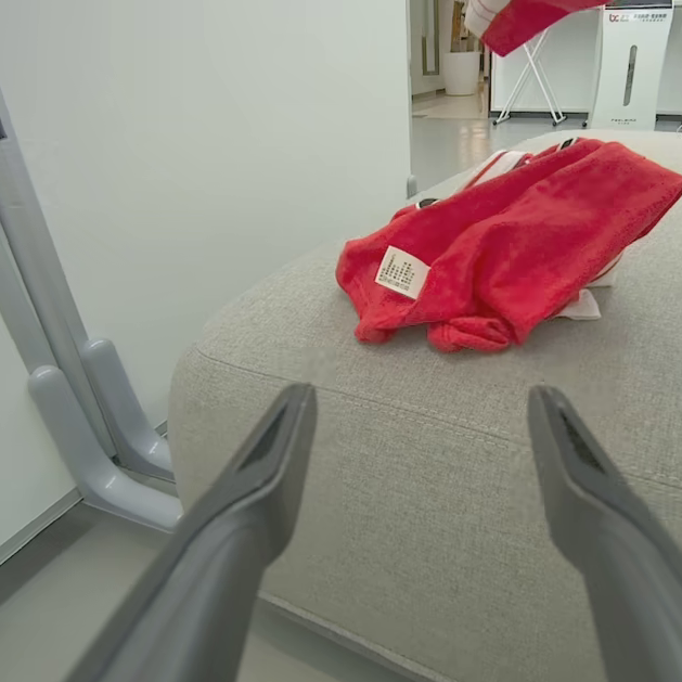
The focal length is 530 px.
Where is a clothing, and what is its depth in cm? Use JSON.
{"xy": [479, 261], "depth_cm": 33.5}
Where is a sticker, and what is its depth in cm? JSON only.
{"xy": [402, 272], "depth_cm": 33.8}
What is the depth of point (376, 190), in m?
1.175
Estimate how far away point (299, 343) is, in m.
0.386
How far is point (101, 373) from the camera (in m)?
0.629
